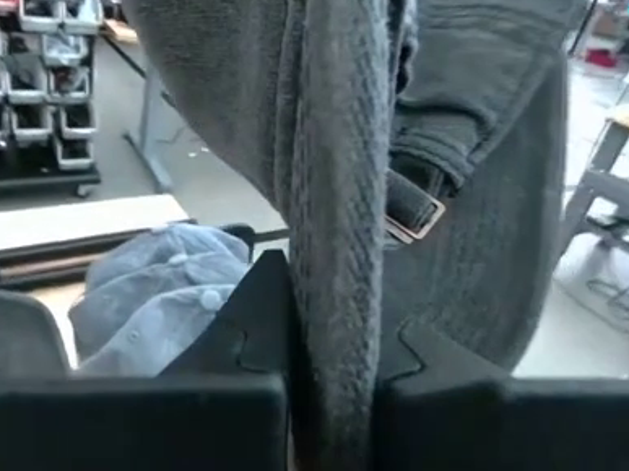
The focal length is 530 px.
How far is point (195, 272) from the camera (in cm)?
45.5
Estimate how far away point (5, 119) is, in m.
2.201
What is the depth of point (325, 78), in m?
0.072
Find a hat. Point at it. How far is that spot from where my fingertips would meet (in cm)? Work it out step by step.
Where the fingertips would meet: pixel (293, 270), depth ≈ 10.9 cm
Hat: pixel (108, 302), depth ≈ 42.9 cm
Ahead = object depth - fingertip depth = 42.9 - 10.9 = 32.0 cm
Right of the fingertips ≈ -12.1 cm
Down from the fingertips ≈ 8.1 cm
Total distance = √(ahead² + right² + down²) = √(32.0² + (-12.1)² + 8.1²) = 35.2 cm
